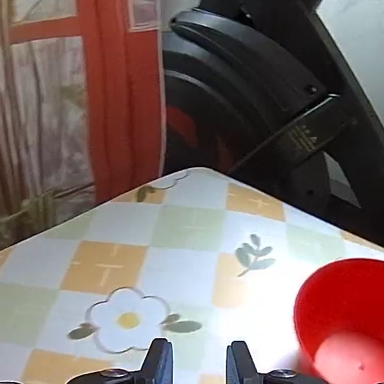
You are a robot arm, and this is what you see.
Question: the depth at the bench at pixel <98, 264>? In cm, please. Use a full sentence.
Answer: In camera coordinates, the bench at pixel <98, 264> has a depth of 38.7 cm.

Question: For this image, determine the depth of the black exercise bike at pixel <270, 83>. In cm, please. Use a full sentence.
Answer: Relative to the camera, the black exercise bike at pixel <270, 83> sits at a depth of 62.3 cm.

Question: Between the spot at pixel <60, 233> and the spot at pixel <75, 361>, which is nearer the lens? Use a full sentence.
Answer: Of the spot at pixel <75, 361> and the spot at pixel <60, 233>, the camera is closer to the spot at pixel <75, 361>.

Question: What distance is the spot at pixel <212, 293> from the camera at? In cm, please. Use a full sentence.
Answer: The scene depth at the spot at pixel <212, 293> is 36.7 cm.

